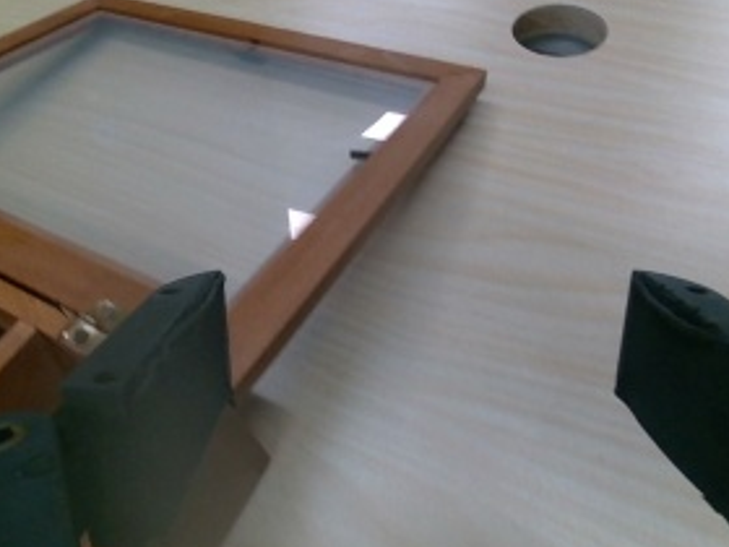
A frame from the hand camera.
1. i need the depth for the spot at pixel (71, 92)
around 0.320 meters
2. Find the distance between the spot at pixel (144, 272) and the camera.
around 0.237 meters
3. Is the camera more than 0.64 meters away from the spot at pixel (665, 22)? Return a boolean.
false
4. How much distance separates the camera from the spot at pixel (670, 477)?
around 0.169 meters
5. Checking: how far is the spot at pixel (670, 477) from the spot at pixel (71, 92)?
around 0.341 meters
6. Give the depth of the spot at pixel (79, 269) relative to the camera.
around 0.183 meters
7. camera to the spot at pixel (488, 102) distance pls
around 0.274 meters
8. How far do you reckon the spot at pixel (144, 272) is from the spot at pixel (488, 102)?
around 0.177 meters
